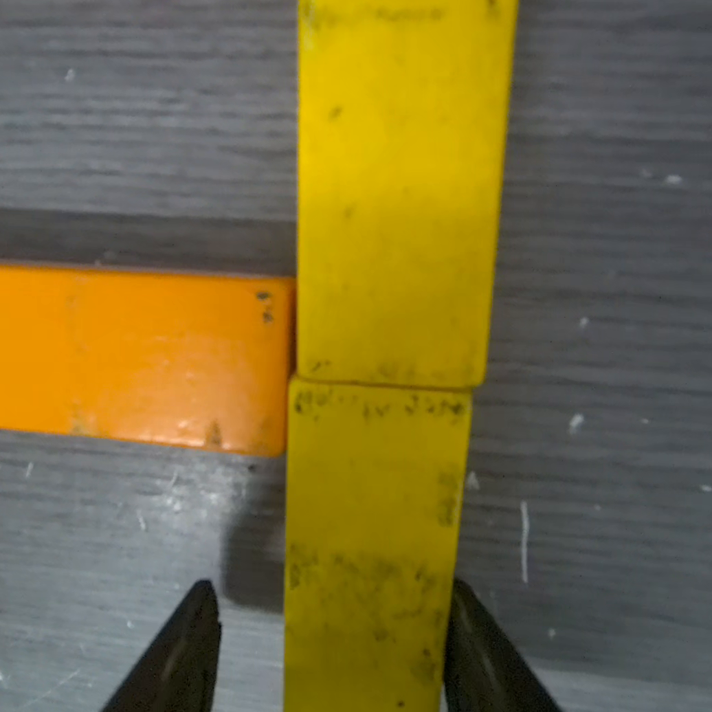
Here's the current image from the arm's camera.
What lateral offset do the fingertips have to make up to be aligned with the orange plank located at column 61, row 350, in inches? Left: 1.9 inches
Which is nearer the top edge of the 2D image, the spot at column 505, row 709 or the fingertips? The fingertips
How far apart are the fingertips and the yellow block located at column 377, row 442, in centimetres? 4.3 centimetres
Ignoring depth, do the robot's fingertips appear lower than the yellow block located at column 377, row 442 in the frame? Yes
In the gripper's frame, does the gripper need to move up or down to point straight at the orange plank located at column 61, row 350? Up
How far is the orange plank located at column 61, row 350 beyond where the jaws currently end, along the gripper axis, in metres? 0.007 metres
